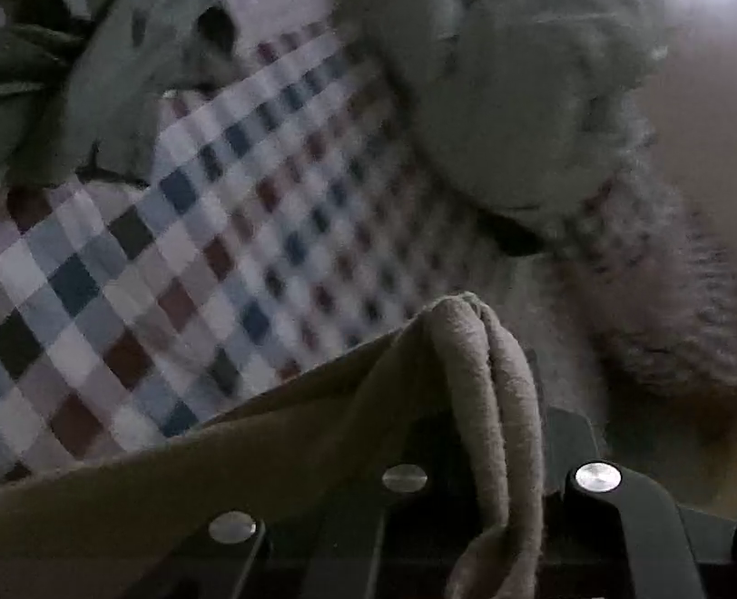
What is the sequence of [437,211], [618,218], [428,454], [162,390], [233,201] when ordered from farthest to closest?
1. [618,218]
2. [437,211]
3. [233,201]
4. [162,390]
5. [428,454]

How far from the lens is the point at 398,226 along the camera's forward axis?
0.60m

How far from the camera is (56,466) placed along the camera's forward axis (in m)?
0.24

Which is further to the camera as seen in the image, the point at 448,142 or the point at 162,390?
the point at 448,142

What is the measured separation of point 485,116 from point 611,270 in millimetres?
570

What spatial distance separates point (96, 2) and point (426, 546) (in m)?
0.31

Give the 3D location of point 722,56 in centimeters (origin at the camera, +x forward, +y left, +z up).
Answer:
(109.4, -86.6, 59.9)

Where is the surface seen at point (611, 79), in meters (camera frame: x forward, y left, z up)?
(0.614, -0.299, 0.275)

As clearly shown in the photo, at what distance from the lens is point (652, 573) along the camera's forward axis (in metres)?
0.06

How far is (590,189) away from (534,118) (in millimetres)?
176

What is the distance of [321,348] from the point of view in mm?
444

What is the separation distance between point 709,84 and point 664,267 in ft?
1.82

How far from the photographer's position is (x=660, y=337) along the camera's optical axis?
1101 millimetres

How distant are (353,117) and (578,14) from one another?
299 millimetres

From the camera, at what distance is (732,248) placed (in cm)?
140.9

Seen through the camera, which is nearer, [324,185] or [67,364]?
[67,364]

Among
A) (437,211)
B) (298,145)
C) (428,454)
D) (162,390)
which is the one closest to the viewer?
(428,454)

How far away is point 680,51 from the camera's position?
44.52 inches

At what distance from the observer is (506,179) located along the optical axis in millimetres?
624

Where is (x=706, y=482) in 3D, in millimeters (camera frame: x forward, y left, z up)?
(1251, -869, -528)

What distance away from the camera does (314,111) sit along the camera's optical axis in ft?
1.66

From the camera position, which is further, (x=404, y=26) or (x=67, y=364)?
(x=404, y=26)

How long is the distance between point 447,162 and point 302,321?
11.99 inches
